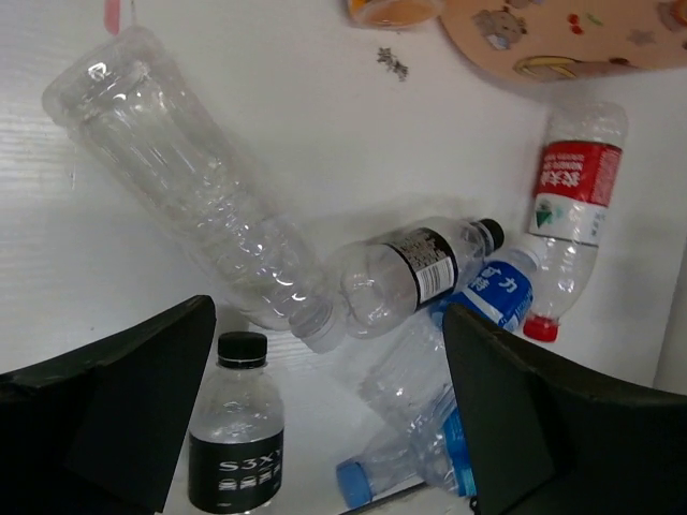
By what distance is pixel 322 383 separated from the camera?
0.34m

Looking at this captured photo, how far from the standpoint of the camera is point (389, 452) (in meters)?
0.39

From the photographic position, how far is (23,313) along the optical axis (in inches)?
8.93

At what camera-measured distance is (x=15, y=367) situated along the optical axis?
0.23m

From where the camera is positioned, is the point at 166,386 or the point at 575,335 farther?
the point at 575,335

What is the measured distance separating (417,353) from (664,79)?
17.62 inches

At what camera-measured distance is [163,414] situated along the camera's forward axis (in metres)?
0.11

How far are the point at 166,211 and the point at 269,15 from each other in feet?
0.45

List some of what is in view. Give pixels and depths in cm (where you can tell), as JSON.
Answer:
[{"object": "orange bin", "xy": [558, 44], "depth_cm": 26.4}, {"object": "black-labelled bottle", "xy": [413, 269], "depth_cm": 28.9}, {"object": "long clear bottle", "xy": [194, 193]}]

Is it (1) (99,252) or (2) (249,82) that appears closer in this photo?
(1) (99,252)

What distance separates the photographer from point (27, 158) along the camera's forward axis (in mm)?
214

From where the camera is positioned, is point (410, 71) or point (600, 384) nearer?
point (600, 384)

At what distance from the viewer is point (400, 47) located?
1.014ft

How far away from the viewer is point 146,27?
22.8 centimetres

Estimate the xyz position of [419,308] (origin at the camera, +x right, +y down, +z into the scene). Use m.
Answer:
(0.054, 0.034, 0.302)

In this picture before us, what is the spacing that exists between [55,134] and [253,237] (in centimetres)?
11.9

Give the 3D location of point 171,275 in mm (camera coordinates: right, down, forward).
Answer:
(-107, 9, 262)

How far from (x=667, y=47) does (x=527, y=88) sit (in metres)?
0.16
